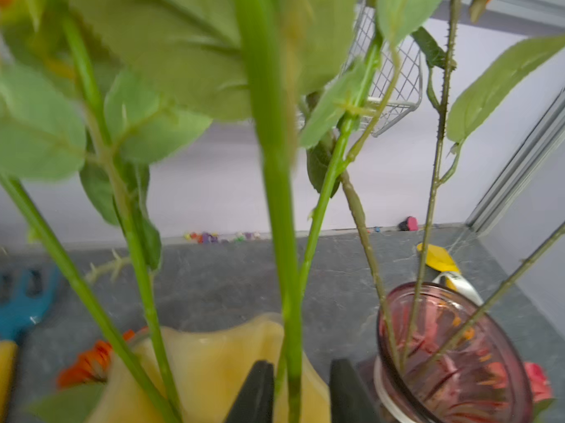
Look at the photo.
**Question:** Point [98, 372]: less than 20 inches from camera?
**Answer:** yes

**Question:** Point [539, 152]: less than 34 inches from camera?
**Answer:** yes

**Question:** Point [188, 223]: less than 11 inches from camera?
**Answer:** no

